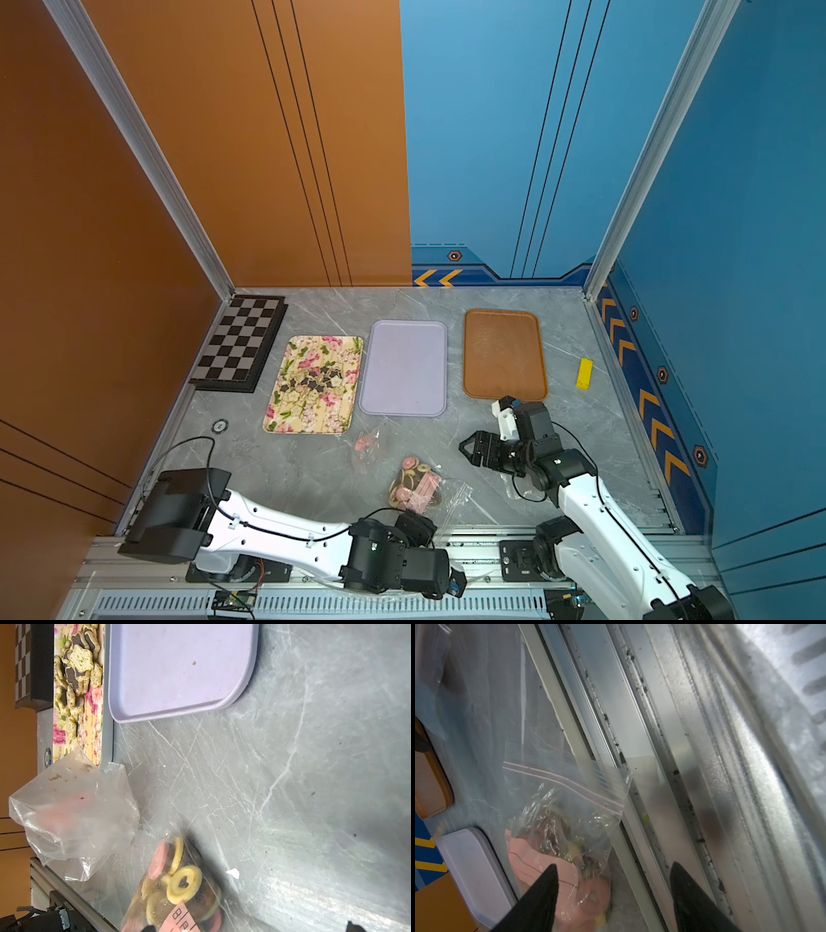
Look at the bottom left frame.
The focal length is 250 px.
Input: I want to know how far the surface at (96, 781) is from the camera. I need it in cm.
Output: 25.3
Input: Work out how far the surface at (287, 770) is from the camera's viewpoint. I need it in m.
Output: 0.157
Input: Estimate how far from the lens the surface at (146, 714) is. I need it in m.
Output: 0.291
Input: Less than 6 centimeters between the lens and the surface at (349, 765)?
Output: no
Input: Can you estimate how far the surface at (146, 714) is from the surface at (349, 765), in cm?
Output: 22.3
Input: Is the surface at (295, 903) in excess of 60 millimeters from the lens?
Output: yes
